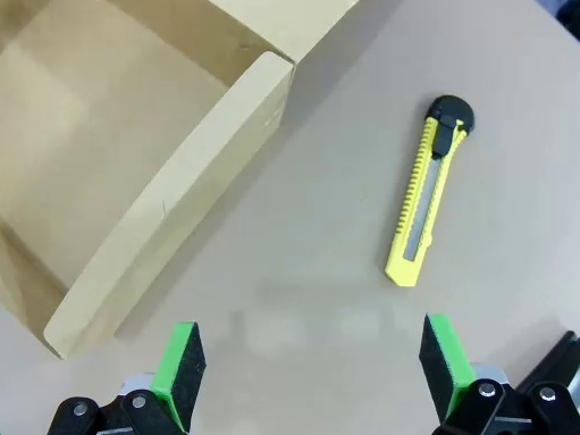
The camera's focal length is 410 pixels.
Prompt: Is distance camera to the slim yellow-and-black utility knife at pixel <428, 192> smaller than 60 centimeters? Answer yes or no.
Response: yes

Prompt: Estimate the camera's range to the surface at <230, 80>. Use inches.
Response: Maybe 10.4 inches.

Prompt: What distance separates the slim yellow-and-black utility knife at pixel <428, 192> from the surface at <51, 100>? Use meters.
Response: It's about 0.281 meters.

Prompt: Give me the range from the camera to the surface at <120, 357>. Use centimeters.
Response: 24.2 centimeters.

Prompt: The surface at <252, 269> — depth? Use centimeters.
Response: Roughly 26.0 centimeters from the viewpoint.

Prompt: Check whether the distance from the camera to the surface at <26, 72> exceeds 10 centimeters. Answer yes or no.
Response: yes

